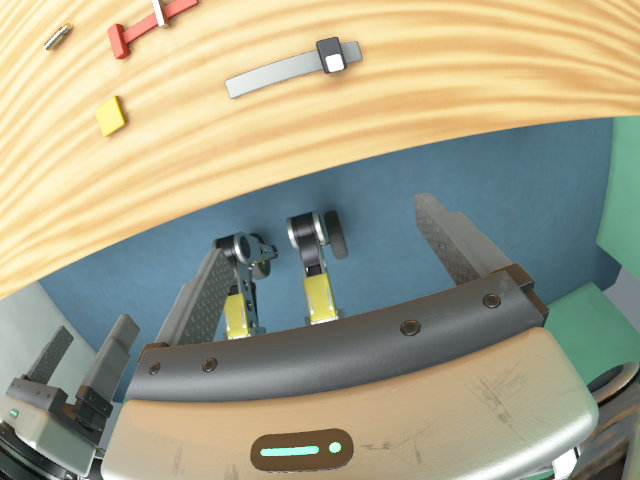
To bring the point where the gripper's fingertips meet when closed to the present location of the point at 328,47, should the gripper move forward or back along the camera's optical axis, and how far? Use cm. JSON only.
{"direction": "forward", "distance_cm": 11.9}

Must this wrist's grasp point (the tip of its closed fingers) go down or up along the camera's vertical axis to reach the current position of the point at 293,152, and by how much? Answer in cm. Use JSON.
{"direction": "up", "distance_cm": 11.8}

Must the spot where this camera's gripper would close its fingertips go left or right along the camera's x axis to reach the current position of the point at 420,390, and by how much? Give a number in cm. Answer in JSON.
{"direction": "right", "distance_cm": 1.9}

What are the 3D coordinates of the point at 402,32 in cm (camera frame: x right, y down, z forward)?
(10.9, -27.4, 28.1)

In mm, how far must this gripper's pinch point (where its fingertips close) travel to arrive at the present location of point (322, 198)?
1047

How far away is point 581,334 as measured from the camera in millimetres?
1326

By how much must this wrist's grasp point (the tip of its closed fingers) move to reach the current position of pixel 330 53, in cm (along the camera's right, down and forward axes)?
(1.4, -22.0, 12.3)

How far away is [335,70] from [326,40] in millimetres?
41

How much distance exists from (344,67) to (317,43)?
1.75 inches

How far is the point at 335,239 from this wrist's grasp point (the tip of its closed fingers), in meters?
0.905

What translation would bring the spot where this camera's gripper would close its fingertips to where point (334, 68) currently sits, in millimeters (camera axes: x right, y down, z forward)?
(18, -199, 126)

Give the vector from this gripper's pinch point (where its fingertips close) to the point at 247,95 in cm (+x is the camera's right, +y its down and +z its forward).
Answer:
(-9.4, -18.8, 16.6)

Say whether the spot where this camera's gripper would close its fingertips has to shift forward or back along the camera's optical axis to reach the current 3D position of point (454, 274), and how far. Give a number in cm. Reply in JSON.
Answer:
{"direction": "back", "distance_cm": 4.9}

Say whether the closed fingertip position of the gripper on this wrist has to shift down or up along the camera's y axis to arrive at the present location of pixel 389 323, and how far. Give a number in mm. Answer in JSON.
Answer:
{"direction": "down", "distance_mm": 21}

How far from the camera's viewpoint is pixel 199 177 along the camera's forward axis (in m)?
0.371

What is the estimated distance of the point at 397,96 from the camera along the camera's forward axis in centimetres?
32.7

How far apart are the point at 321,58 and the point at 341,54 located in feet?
0.080

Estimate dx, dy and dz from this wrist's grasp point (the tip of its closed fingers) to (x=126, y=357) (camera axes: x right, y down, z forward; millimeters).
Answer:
(-143, 89, 4)

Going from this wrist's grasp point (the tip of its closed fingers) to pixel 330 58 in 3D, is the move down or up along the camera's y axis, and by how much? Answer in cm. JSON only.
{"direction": "up", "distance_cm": 21.0}

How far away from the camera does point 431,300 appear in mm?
61
